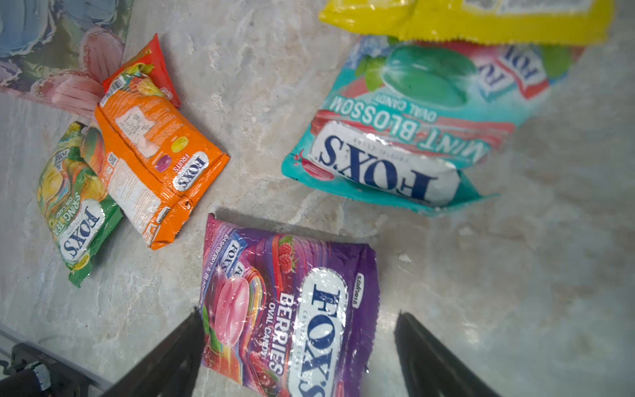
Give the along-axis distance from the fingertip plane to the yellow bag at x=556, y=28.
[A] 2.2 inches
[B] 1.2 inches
[A] 2.2 inches
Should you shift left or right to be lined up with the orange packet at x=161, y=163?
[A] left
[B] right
[A] left
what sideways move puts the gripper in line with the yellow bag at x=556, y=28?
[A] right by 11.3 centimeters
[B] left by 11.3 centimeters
[A] right by 11.3 centimeters
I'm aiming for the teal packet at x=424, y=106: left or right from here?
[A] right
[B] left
[A] right
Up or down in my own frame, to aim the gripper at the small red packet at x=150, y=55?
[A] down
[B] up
[B] up
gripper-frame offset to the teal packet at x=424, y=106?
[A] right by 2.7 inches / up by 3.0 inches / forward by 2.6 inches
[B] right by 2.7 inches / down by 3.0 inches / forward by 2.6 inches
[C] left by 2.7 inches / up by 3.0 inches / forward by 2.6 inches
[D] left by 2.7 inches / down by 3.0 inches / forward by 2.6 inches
[A] right by 2.7 inches / up by 3.0 inches / forward by 2.6 inches
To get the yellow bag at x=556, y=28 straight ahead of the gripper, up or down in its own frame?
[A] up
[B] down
[A] up
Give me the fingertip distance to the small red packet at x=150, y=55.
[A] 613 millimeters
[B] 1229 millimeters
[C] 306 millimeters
[C] 306 millimeters
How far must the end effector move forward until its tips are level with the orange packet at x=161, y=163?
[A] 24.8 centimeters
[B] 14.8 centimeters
[B] 14.8 centimeters
